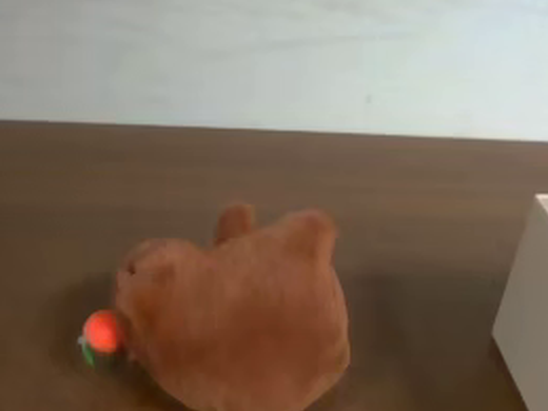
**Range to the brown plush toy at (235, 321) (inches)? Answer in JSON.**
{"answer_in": 11.7}

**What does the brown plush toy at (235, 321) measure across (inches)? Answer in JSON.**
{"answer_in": 4.4}

